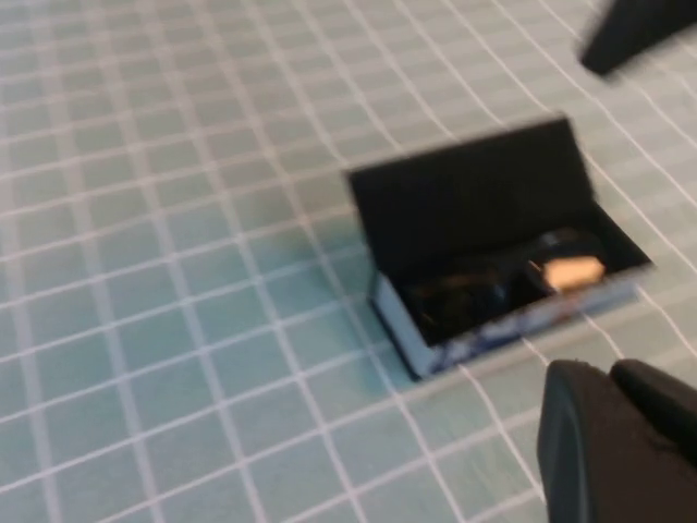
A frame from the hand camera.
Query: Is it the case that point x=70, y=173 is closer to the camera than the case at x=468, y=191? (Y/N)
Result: N
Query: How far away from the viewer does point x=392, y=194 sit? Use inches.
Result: 15.2 in
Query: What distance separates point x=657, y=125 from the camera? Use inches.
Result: 20.6 in
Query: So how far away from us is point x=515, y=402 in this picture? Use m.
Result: 0.376 m
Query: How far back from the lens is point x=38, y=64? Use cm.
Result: 54.4 cm
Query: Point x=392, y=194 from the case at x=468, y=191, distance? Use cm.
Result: 4.7 cm
